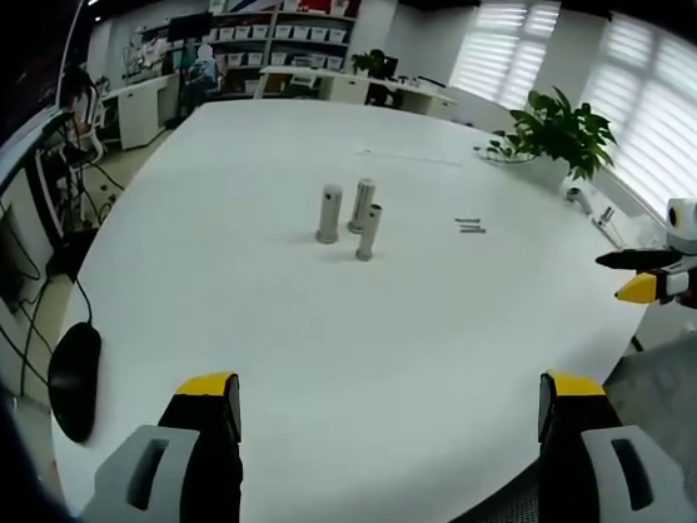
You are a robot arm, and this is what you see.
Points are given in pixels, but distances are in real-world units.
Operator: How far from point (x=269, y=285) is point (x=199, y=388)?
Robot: It's about 165 mm.
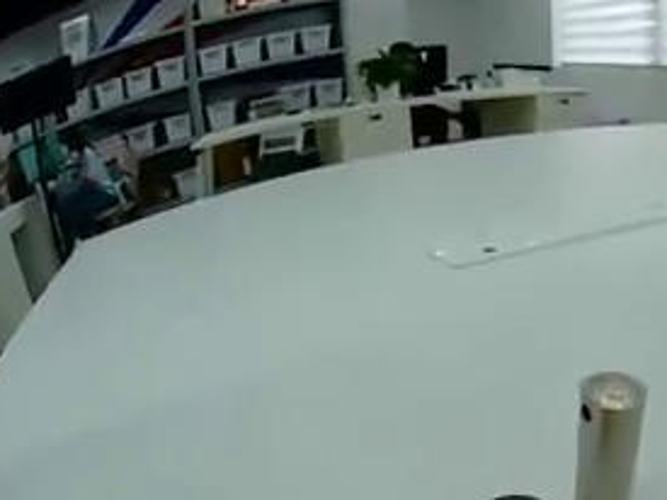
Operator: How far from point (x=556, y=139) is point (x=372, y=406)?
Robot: It's about 864 mm.
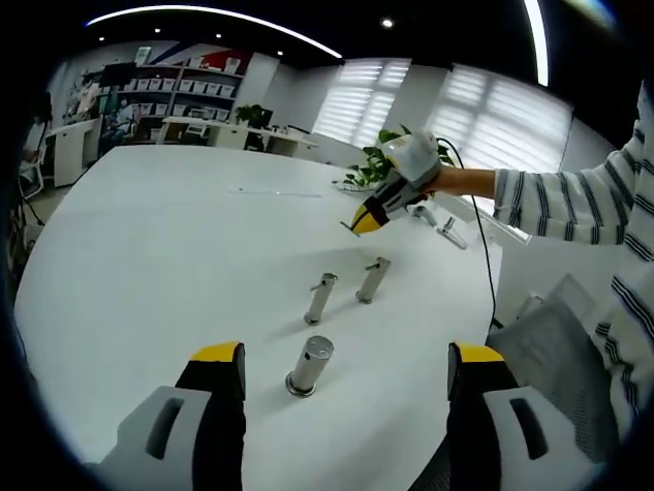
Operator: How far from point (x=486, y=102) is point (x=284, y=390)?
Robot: It's about 3025 mm.
